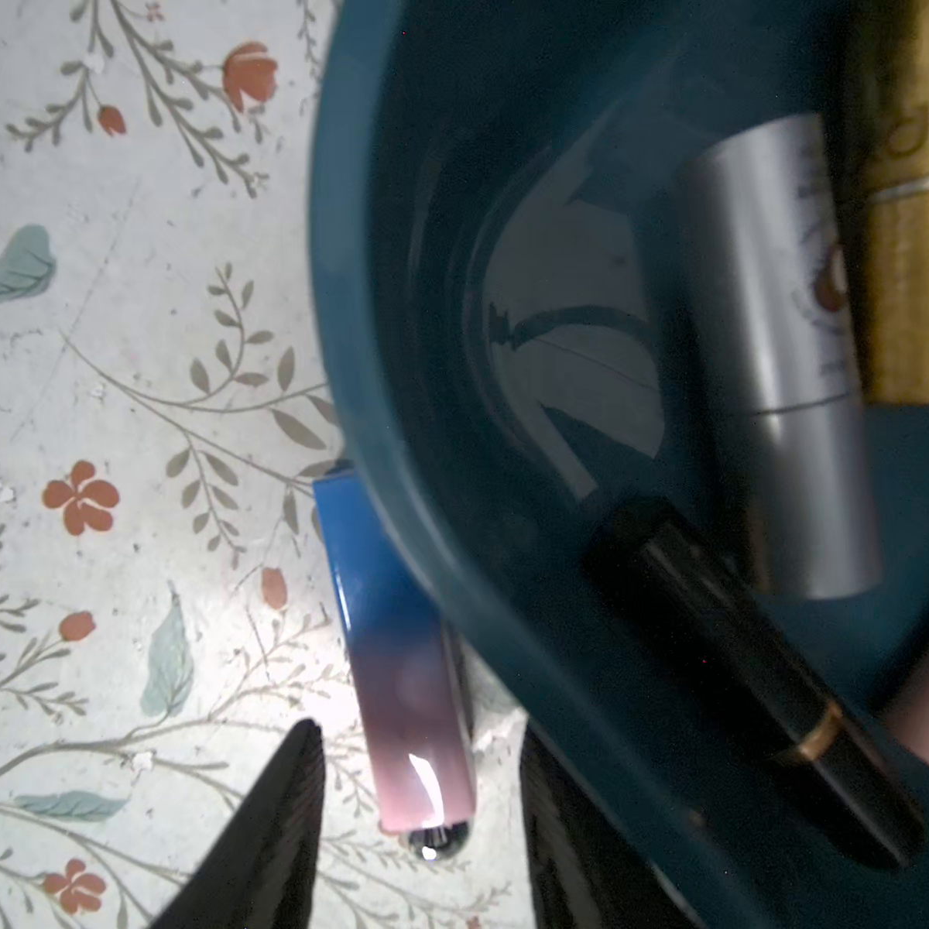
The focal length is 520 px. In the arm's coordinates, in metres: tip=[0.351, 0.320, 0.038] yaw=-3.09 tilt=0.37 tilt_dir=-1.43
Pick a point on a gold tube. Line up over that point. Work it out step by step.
Gold tube: pixel (916, 241)
Where the gripper would land: (436, 727)
Error right in the picture ≈ 0.082 m
Error up in the picture ≈ 0.085 m
Picture right, in the arm's axes = (cos(yaw), sin(yaw)) = (cos(-3.09), sin(-3.09)) = (-0.999, -0.052)
Picture up, in the arm's axes = (-sin(yaw), cos(yaw)) = (0.052, -0.999)
Move = error right × picture right + error up × picture up = 0.082 × (-0.999, -0.052) + 0.085 × (0.052, -0.999) = (-0.077, -0.089) m
Target = tip + move = (0.351, 0.320) + (-0.077, -0.089) = (0.274, 0.231) m
Distance to move = √((-0.077)² + (-0.089)²) = 0.118 m
Lined up before the move (within 0.02 m)? 0.118 ≥ 0.02, so no
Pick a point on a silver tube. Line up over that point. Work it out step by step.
Silver tube: pixel (779, 361)
Where the gripper would land: (436, 727)
Error right in the picture ≈ 0.056 m
Error up in the picture ≈ 0.065 m
Picture right, in the arm's axes = (cos(yaw), sin(yaw)) = (cos(-3.09), sin(-3.09)) = (-0.999, -0.052)
Picture up, in the arm's axes = (-sin(yaw), cos(yaw)) = (0.052, -0.999)
Move = error right × picture right + error up × picture up = 0.056 × (-0.999, -0.052) + 0.065 × (0.052, -0.999) = (-0.053, -0.068) m
Target = tip + move = (0.351, 0.320) + (-0.053, -0.068) = (0.298, 0.252) m
Distance to move = √((-0.053)² + (-0.068)²) = 0.086 m
Lined up before the move (within 0.02 m)? 0.086 ≥ 0.02, so no
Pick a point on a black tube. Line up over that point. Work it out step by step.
Black tube: pixel (740, 667)
Where the gripper would land: (436, 727)
Error right in the picture ≈ 0.056 m
Error up in the picture ≈ 0.014 m
Picture right, in the arm's axes = (cos(yaw), sin(yaw)) = (cos(-3.09), sin(-3.09)) = (-0.999, -0.052)
Picture up, in the arm's axes = (-sin(yaw), cos(yaw)) = (0.052, -0.999)
Move = error right × picture right + error up × picture up = 0.056 × (-0.999, -0.052) + 0.014 × (0.052, -0.999) = (-0.055, -0.017) m
Target = tip + move = (0.351, 0.320) + (-0.055, -0.017) = (0.296, 0.303) m
Distance to move = √((-0.055)² + (-0.017)²) = 0.058 m
Lined up before the move (within 0.02 m)? 0.058 ≥ 0.02, so no
